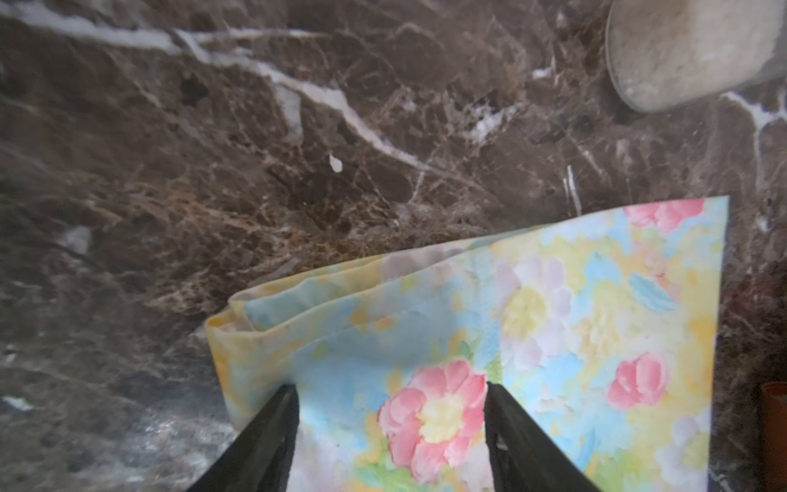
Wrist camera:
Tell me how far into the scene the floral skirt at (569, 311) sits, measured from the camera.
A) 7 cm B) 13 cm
B) 13 cm
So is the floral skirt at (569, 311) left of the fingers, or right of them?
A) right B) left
A) right
